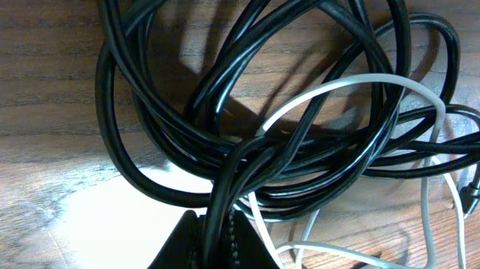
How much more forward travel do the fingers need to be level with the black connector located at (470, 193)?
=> 8.4 cm.
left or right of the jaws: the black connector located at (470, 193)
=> From what I can see, right.
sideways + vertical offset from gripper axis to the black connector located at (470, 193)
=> Move the gripper 17.6 cm to the right and 5.6 cm down.
